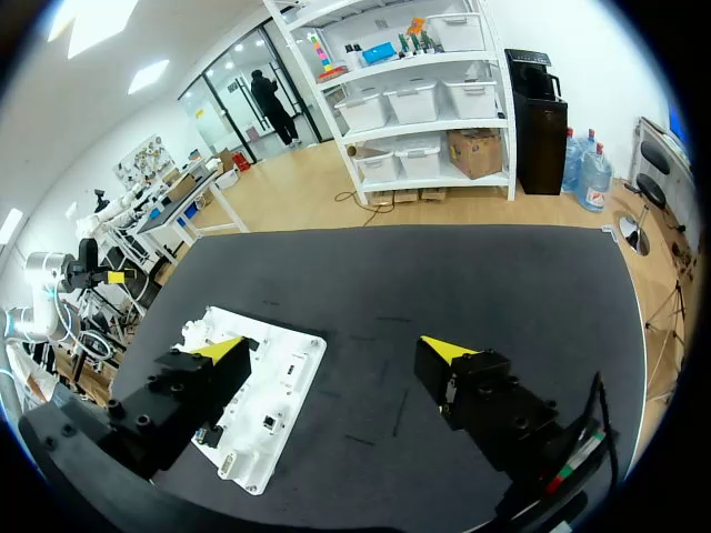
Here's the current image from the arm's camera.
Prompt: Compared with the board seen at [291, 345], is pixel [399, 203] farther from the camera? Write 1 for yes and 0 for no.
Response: 1

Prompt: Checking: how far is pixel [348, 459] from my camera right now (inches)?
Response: The camera is 7.5 inches from pixel [348, 459].

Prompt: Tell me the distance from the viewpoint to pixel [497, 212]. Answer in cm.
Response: Around 119.8 centimetres.

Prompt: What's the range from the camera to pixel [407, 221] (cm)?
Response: About 144.1 centimetres.

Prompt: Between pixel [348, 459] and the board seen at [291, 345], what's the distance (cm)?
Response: It's about 17.7 centimetres.

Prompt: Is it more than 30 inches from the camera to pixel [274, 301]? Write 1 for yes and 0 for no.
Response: 0

